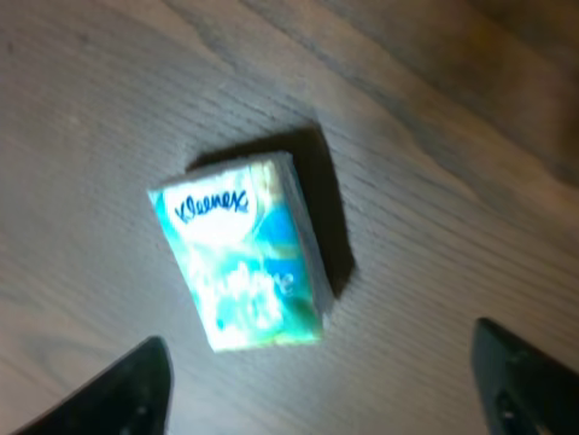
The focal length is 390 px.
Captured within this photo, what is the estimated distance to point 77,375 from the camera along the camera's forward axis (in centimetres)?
25.8

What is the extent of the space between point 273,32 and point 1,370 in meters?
0.299

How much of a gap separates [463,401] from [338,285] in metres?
0.082

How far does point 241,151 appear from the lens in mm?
159

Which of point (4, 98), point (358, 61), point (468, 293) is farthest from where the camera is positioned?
point (4, 98)

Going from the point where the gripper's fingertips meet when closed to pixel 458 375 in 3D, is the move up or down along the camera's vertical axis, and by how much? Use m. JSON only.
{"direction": "down", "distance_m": 0.037}

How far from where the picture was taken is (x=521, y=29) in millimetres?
115

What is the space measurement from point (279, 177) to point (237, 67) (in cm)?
4.6

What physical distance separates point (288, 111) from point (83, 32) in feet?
0.290

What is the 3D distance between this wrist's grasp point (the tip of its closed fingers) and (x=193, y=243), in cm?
7.0

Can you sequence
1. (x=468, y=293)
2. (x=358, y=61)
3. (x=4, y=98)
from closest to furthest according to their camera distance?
(x=358, y=61) < (x=468, y=293) < (x=4, y=98)

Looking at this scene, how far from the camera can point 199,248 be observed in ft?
0.482

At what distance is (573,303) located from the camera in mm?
145

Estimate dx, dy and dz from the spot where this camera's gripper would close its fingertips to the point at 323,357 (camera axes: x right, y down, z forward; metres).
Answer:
(0.012, 0.034, 0.097)

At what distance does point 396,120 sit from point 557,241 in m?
0.074

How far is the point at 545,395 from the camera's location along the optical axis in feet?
0.206

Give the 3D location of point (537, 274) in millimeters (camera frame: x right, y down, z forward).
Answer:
(95, 22, 144)

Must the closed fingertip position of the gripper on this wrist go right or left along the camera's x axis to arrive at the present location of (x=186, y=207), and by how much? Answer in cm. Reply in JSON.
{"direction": "left", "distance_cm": 4.1}

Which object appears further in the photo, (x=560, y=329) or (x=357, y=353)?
(x=357, y=353)

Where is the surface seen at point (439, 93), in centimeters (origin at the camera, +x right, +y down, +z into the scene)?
(5.1, -4.2, 12.9)

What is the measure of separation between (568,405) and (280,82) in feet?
0.409

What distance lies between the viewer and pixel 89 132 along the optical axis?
0.177m

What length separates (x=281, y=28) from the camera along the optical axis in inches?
5.31

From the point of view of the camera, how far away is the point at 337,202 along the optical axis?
6.14 inches

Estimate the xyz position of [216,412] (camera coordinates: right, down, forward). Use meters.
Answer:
(-0.043, 0.115, 0.234)

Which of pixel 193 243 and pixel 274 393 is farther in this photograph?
pixel 274 393

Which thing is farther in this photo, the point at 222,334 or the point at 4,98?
the point at 4,98
